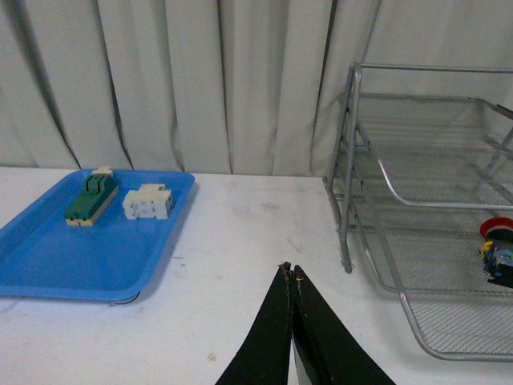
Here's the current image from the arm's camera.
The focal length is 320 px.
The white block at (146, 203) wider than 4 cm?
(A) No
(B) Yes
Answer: (B) Yes
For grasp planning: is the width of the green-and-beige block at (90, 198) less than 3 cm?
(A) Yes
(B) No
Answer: (B) No
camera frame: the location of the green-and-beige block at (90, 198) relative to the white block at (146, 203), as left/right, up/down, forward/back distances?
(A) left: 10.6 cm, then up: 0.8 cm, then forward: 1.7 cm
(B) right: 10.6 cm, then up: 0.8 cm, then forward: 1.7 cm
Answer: (A) left: 10.6 cm, then up: 0.8 cm, then forward: 1.7 cm
